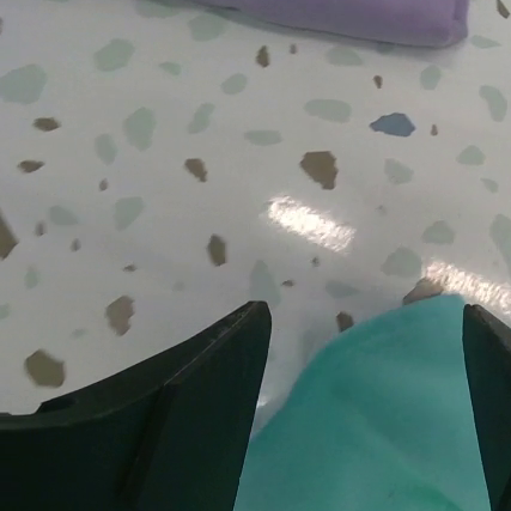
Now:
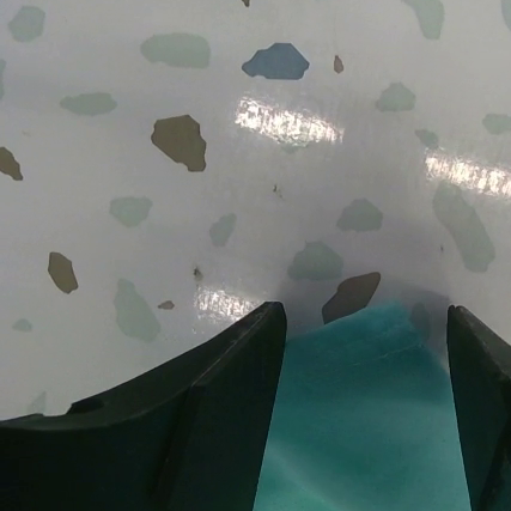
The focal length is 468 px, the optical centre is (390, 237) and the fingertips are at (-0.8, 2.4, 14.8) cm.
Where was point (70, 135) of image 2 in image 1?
[245, 156]
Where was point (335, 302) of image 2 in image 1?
[413, 294]
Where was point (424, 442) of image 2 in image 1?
[465, 413]
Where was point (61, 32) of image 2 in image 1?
[255, 91]
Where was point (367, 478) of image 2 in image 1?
[417, 439]
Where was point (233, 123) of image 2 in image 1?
[359, 160]
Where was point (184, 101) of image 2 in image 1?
[328, 142]
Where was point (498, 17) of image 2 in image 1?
out of view
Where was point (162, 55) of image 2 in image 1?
[318, 112]
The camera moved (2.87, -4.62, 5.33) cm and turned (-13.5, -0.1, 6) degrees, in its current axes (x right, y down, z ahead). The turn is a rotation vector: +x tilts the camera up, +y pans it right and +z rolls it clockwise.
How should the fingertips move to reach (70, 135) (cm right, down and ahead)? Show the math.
Match in image 1: (245, 156)
Lens distortion: small
Corrected for the turn = (245, 156) rotated by (13.5, 0.1, -6) degrees = (222, 53)
Disparity in x = 222 - 70 = 152 px
Pixels from centre = 222 - 390 = -168 px
Depth = (focal length × move right - pixels from centre × move ahead) / disparity = (468 × 2.87 - (-168) × 5.33) / 152 = (1343.16 - (-895.44)) / 152 = 2238.6 / 152 = 14.7 cm
Right of the camera = (x - centre x) × depth / focal length = (70 - 390) × 14.7 / 468 = -10.1 cm
Down from the camera = (y - centre y) × depth / focal length = (135 - 237) × 14.7 / 468 = -3.2 cm
Offset = (right, down, depth) - fingertips = (-10.1, -3.2, 14.7) - (-0.8, 2.4, 14.8) = (-9.3, -5.6, -0.1) cm
Between the fingers? no
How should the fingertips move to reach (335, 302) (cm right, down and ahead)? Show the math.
Match in image 1: (413, 294)
Lens distortion: small
Corrected for the turn = (413, 294) rotated by (13.5, 0.1, -6) degrees = (414, 181)
Disparity in y = 181 - 302 = -121 px
Pixels from centre = 181 - 237 = -56 px
Depth = (focal length × move down - pixels from centre × move ahead) / disparity = (468 × (-4.62) - (-56) × 5.33) / (-121) = (-2162.16 - (-298.48)) / (-121) = -1863.68 / (-121) = 15.4 cm
Right of the camera = (x - centre x) × depth / focal length = (335 - 390) × 15.4 / 468 = -1.8 cm
Down from the camera = (y - centre y) × depth / focal length = (302 - 237) × 15.4 / 468 = 2.1 cm
Offset = (right, down, depth) - fingertips = (-1.8, 2.1, 15.4) - (-0.8, 2.4, 14.8) = (-1.0, -0.3, 0.6) cm
Between the fingers? maybe
